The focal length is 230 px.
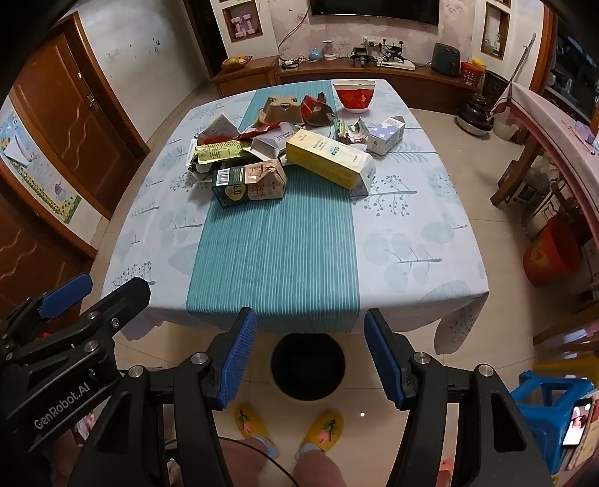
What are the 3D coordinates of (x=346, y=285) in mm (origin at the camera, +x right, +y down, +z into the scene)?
(43, 35, 267)

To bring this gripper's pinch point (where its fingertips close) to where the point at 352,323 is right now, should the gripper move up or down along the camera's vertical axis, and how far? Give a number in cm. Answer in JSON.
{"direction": "down", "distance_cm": 5.1}

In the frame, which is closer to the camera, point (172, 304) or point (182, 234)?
point (172, 304)

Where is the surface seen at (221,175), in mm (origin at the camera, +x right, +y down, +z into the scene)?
(-131, -119, 313)

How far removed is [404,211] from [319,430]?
31.29 inches

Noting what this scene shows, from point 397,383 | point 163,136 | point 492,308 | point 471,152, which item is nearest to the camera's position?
point 397,383

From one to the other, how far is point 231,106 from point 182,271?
1.660 feet

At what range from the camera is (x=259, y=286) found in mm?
279

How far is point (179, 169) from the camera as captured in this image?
0.42 m

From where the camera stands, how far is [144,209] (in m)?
0.38

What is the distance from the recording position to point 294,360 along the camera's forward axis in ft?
2.25

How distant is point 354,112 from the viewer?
0.43 m

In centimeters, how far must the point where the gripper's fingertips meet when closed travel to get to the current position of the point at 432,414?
8.8

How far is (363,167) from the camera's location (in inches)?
11.85

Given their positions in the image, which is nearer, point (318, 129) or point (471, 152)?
point (318, 129)

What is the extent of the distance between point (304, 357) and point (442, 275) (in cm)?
55.8

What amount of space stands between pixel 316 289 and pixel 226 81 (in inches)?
72.68

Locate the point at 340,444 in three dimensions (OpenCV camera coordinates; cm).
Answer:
(12.1, 71.7, 65.3)

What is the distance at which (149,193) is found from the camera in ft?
1.33

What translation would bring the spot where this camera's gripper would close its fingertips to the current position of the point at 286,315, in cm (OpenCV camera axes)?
(-2.7, 3.5, 14.0)

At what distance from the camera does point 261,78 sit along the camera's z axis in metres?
1.33

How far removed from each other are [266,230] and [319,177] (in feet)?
0.40

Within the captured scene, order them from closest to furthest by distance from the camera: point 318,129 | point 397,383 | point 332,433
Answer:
point 397,383, point 318,129, point 332,433

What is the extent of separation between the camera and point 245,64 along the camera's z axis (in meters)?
1.29

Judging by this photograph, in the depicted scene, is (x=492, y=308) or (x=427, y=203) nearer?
(x=427, y=203)

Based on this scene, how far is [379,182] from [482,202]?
3.930ft

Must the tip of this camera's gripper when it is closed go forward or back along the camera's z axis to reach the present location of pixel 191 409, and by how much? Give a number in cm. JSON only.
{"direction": "back", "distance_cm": 7.7}
